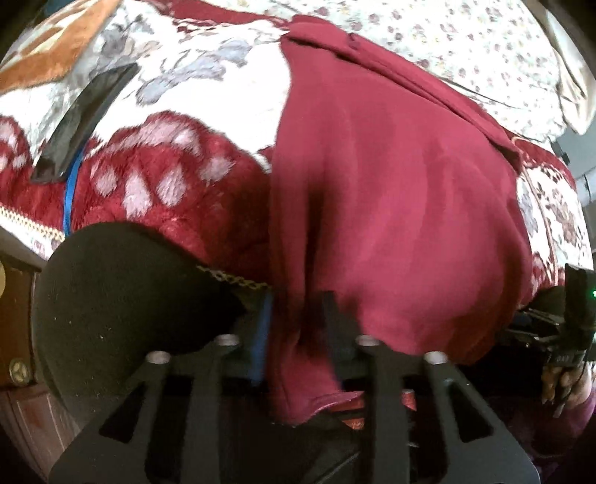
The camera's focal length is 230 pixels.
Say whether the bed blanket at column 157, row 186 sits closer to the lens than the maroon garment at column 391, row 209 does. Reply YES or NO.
YES.
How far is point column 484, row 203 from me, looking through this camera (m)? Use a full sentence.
The distance between the lens and point column 484, row 203 is 0.17 metres.
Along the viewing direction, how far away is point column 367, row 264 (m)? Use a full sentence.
From where the picture was taken, point column 367, row 264 is about 0.14 metres away.
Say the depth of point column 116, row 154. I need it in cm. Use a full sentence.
Along the camera's viewing axis, point column 116, row 154 is 11 centimetres out.
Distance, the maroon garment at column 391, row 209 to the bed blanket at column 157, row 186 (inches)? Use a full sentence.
The 3D distance between the maroon garment at column 391, row 209 and the bed blanket at column 157, row 186 comes to 6 inches.
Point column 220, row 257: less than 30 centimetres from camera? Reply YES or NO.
YES.
